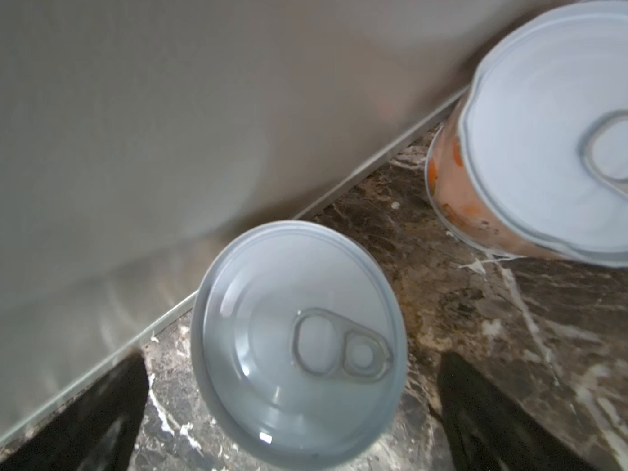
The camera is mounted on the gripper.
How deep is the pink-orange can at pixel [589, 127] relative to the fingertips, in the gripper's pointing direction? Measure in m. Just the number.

0.027

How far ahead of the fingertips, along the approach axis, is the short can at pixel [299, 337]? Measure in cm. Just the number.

1.1

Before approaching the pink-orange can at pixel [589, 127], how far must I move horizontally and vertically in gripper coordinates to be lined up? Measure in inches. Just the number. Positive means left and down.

[-3.6, -2.5]

